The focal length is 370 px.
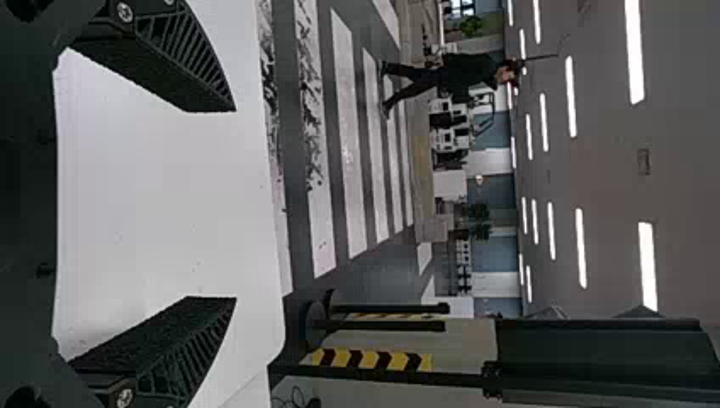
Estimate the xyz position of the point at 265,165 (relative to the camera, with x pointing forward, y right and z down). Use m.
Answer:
(0.704, -0.191, -0.070)

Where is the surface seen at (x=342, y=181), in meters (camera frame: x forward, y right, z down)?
(3.274, -0.209, -0.189)

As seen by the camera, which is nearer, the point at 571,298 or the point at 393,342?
the point at 393,342

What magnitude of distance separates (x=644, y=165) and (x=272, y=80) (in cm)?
348.4

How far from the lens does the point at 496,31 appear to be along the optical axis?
11350 millimetres

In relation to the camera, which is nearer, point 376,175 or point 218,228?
point 218,228

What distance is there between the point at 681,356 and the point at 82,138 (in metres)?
1.785

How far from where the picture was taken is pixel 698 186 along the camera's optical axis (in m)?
2.689

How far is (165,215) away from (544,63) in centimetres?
879.9

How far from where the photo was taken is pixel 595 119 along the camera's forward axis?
4832 mm

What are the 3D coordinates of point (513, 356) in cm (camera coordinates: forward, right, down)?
(145.6, 58.7, 61.0)

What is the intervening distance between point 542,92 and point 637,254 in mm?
5300

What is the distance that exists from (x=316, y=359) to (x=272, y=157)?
4.408 feet

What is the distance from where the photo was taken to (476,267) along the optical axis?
12107 mm

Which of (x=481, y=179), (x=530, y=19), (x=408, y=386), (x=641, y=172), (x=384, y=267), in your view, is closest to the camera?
(x=408, y=386)

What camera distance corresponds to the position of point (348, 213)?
3382mm

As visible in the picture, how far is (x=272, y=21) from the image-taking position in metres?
2.268

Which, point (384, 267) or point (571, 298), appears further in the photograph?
point (571, 298)

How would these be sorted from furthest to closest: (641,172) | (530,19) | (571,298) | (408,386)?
(530,19)
(571,298)
(641,172)
(408,386)

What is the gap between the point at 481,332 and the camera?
8.634 feet

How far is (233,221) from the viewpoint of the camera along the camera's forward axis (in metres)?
0.604

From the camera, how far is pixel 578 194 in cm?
591.7

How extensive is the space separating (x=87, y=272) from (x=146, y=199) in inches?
4.26
